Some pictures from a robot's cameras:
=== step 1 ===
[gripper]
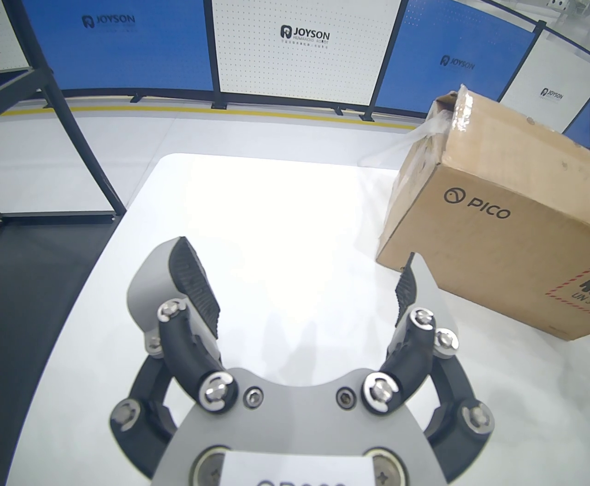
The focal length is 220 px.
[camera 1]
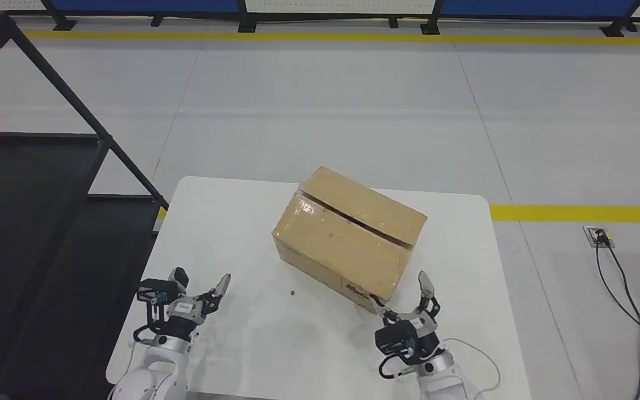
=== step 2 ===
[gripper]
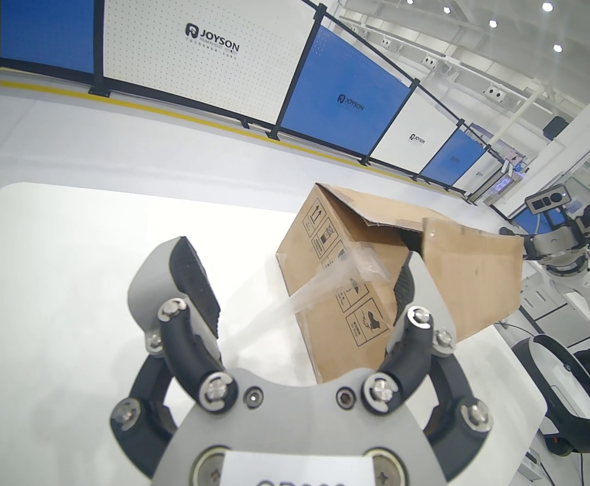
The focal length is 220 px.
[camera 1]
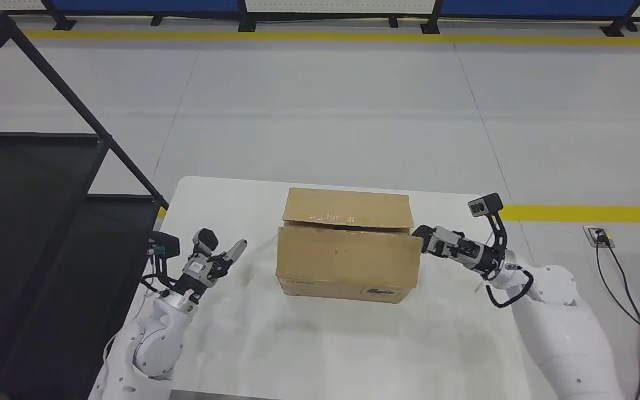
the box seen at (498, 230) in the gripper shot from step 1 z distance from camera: 21.3 cm
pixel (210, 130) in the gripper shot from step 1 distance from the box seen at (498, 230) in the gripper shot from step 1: 193.7 cm
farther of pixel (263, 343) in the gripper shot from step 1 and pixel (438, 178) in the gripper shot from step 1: pixel (263, 343) in the gripper shot from step 1
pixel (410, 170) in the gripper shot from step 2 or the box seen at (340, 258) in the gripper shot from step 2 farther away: pixel (410, 170) in the gripper shot from step 2
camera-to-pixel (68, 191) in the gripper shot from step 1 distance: 106.9 cm
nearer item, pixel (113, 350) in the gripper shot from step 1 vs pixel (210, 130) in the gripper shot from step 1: pixel (113, 350) in the gripper shot from step 1
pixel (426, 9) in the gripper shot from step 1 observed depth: 159.0 cm
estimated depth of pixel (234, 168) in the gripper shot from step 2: 163.3 cm
